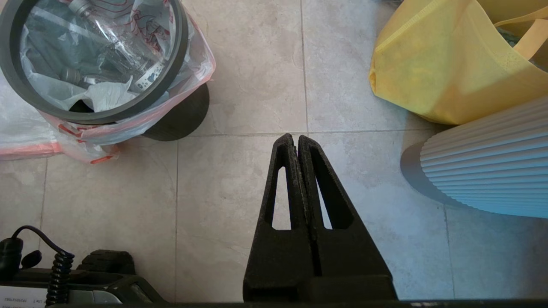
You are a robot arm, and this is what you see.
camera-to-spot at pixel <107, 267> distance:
51 cm
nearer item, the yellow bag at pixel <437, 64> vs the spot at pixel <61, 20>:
The spot at pixel <61, 20>
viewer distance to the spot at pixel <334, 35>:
67 cm
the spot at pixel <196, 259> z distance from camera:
60 cm
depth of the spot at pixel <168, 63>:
39 cm
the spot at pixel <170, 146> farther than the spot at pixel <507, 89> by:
26 cm
